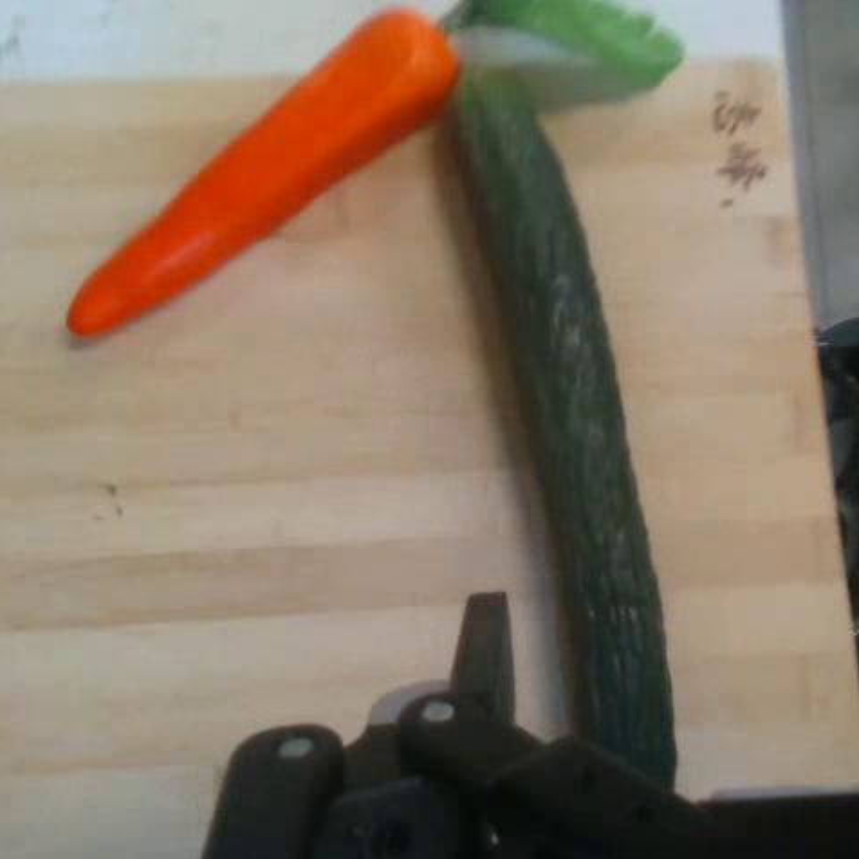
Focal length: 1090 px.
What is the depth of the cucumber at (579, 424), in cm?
38.6
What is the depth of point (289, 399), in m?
0.411
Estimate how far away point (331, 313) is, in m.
0.419
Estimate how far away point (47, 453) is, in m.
0.402
